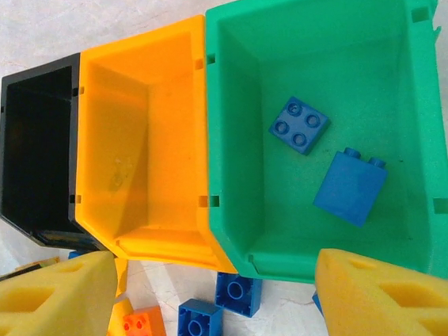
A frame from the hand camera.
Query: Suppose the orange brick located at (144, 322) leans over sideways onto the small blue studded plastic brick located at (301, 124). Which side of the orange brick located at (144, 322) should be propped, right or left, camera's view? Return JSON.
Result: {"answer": "right"}
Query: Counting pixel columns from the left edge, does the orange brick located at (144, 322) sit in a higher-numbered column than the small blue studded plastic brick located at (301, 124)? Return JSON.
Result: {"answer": "no"}
